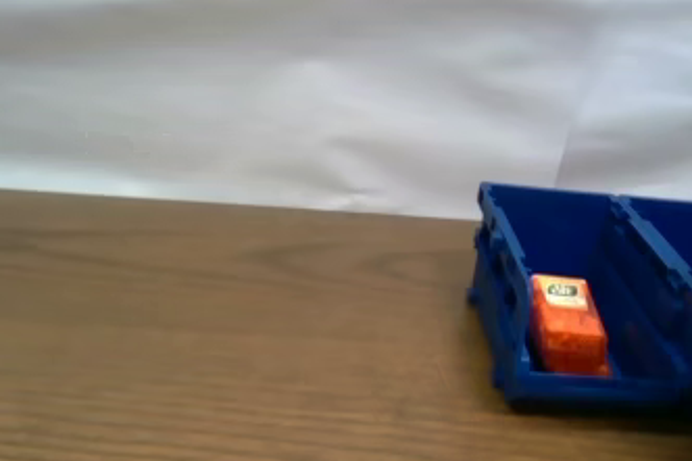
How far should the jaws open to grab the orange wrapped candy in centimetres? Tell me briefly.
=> The orange wrapped candy measures 4.3cm across.
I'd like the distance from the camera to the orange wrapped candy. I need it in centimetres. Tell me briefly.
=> The camera sees the orange wrapped candy at a depth of 39.8cm.
